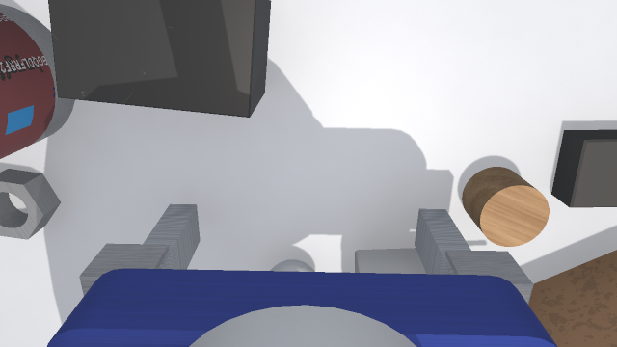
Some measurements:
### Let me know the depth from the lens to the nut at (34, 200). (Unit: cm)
17.6 cm

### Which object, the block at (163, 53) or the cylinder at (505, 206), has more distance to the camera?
the cylinder

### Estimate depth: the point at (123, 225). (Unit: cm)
19.5 cm

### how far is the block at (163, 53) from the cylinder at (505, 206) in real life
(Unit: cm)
13.5 cm

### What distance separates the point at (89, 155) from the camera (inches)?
7.2 in

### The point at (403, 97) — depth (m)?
0.174 m

